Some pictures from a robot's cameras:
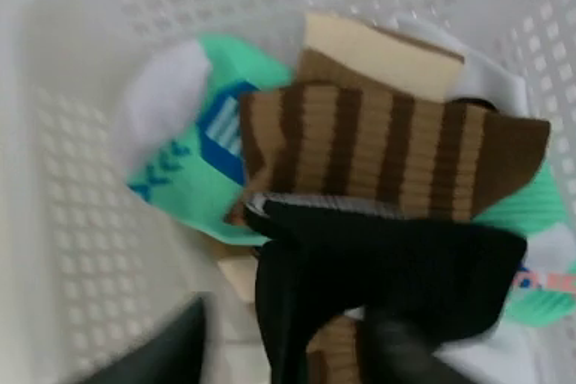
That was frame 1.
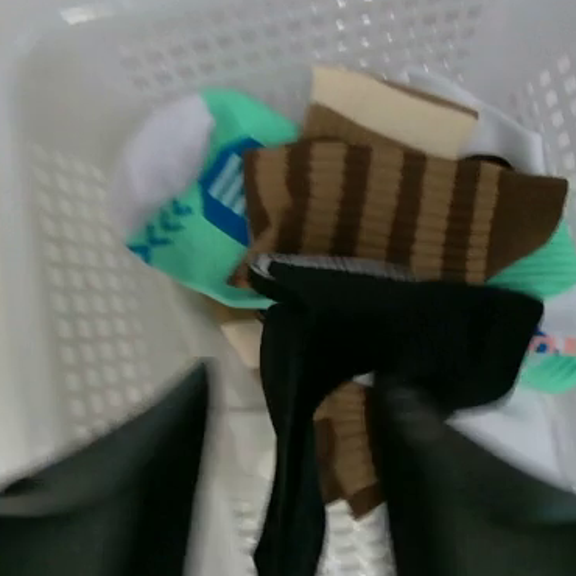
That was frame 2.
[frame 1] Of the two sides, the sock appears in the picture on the left.
